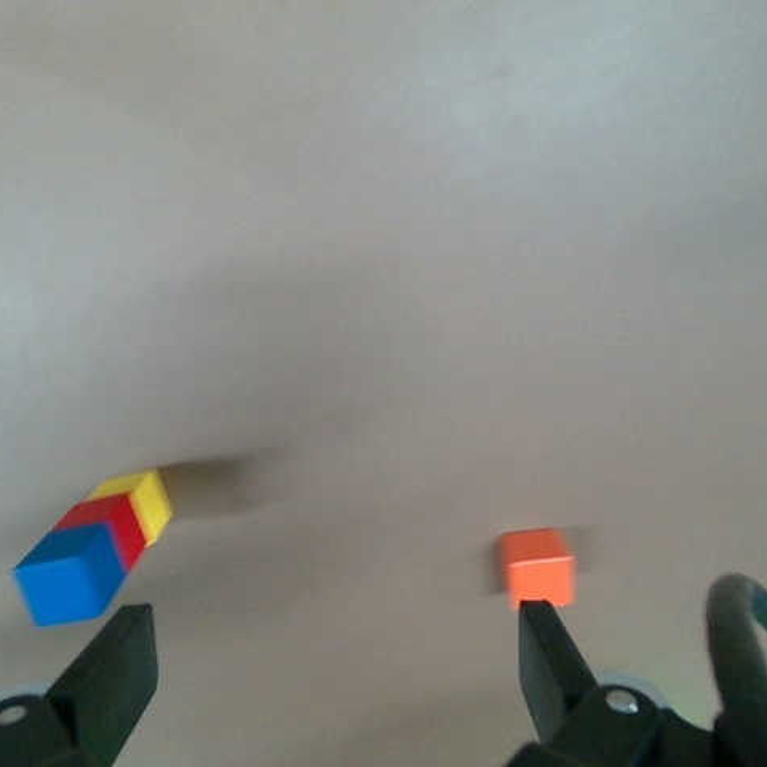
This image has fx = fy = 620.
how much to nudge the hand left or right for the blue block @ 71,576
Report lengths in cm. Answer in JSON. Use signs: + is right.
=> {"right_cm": -19.9}
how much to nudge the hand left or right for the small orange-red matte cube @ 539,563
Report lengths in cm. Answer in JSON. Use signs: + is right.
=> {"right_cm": 15.3}
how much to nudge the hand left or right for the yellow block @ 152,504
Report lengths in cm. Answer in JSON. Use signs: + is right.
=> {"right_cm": -18.2}
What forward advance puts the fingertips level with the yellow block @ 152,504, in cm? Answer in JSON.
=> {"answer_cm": 36.8}
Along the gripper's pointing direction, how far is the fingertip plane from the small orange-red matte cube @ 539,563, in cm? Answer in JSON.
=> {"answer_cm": 35.2}
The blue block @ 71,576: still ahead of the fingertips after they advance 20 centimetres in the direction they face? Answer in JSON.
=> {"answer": true}
